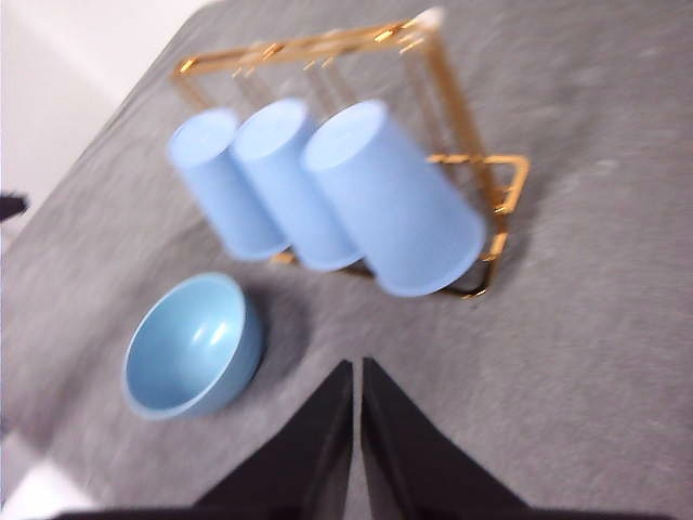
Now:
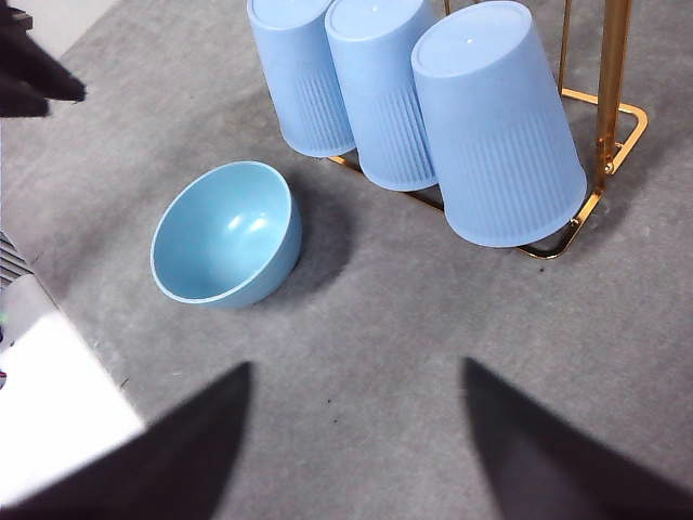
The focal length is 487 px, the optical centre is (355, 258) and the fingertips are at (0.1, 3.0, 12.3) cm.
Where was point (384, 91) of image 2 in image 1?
[297, 190]
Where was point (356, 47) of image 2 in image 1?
[262, 161]
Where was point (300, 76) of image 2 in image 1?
[227, 195]
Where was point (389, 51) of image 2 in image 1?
[289, 159]
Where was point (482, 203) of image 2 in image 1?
[399, 259]
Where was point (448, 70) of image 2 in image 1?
[334, 161]
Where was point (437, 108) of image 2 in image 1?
[337, 192]
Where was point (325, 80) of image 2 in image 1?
[249, 194]
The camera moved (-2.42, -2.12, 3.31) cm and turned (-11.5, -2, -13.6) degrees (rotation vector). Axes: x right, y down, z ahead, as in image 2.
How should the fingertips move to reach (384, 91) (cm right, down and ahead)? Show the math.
Match in image 1: (297, 190)
Lens distortion: small
With the camera's turn undone = (297, 190) rotated by (11.5, 2, 13.6) degrees = (342, 77)
Shift in x = 342 - 384 = -42 px
Pixels from centre = 342 - 355 = -13 px
Depth = (focal length * move right - pixels from centre * move ahead) / shift = (487 * (-2.42) - (-13) * 3.31) / (-42) = (-1178.54 - (-43.03)) / (-42) = -1135.51 / (-42) = 27.0 cm
Right of the camera = (x - centre x) * depth / focal length = (384 - 355) * 27.0 / 487 = 1.6 cm
Down from the camera = (y - centre y) * depth / focal length = (91 - 258) * 27.0 / 487 = -9.3 cm
Offset = (right, down, depth) - fingertips = (1.6, -9.3, 27.0) - (0.1, 3.0, 12.3) = (1.5, -12.3, 14.7) cm
Between the fingers? no
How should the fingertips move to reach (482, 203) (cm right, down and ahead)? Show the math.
Match in image 1: (399, 259)
Lens distortion: small
With the camera's turn undone = (399, 259) rotated by (11.5, 2, 13.6) degrees = (427, 173)
Shift in x = 427 - 482 = -55 px
Pixels from centre = 427 - 355 = 72 px
Depth = (focal length * move right - pixels from centre * move ahead) / shift = (487 * (-2.42) - 72 * 3.31) / (-55) = (-1178.54 - 238.32) / (-55) = -1416.86 / (-55) = 25.8 cm
Right of the camera = (x - centre x) * depth / focal length = (482 - 355) * 25.8 / 487 = 6.7 cm
Down from the camera = (y - centre y) * depth / focal length = (203 - 258) * 25.8 / 487 = -2.9 cm
Offset = (right, down, depth) - fingertips = (6.7, -2.9, 25.8) - (0.1, 3.0, 12.3) = (6.6, -5.9, 13.5) cm
Between the fingers? no
